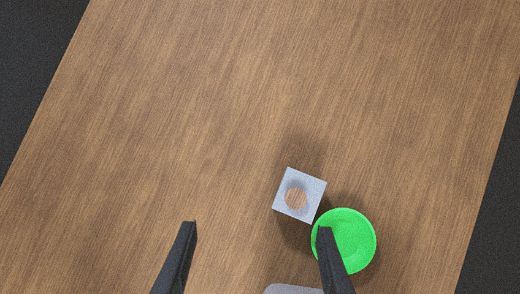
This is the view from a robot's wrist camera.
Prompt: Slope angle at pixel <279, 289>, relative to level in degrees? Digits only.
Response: 90

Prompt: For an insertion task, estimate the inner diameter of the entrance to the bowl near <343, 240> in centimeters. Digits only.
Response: 8.6

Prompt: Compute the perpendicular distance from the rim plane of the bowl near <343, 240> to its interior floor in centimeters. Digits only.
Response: 2.0

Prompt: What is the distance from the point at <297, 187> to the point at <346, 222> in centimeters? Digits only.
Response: 11.2

